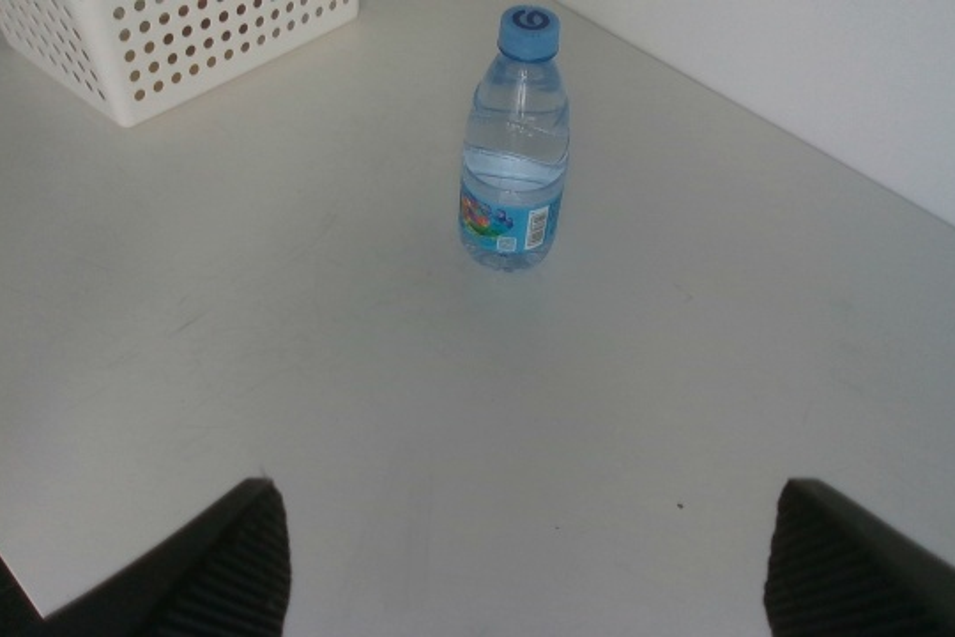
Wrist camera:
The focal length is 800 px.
What forward distance along the tool axis separates the fingertips from the bottle? Give it in centimetres. Answer in a sentence.

The forward offset of the bottle from the gripper's fingertips along the tool axis is 35.3 centimeters.

